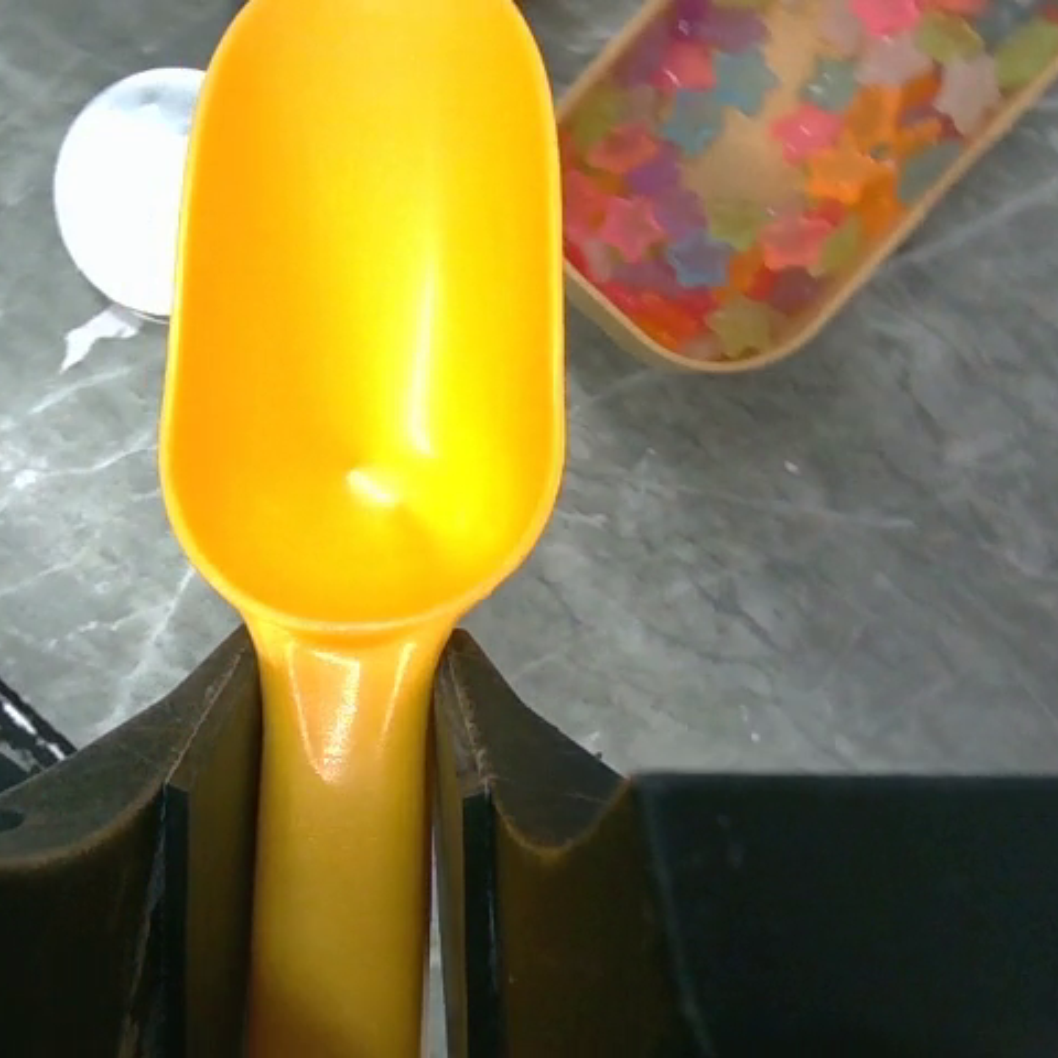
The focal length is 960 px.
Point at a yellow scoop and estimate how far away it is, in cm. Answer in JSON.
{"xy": [366, 325], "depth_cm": 15.8}
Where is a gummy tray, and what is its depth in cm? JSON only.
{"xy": [776, 122], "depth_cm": 30.9}
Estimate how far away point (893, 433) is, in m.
0.327
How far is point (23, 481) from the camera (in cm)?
34.6
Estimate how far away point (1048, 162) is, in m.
0.316
